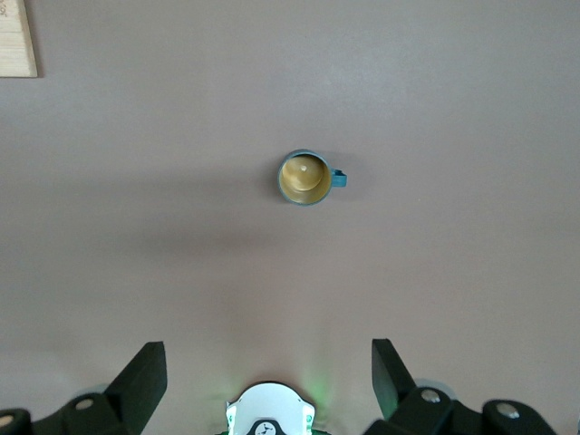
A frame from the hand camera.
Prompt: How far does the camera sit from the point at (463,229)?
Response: I'd say 63.8 centimetres.

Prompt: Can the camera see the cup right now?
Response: yes

